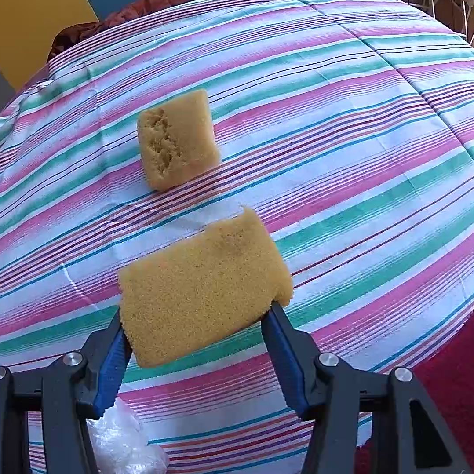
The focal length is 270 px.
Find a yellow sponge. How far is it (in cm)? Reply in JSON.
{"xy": [206, 292], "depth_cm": 10.3}
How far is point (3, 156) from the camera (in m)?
0.291
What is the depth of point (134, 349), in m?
0.095
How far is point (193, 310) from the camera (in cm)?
10.0
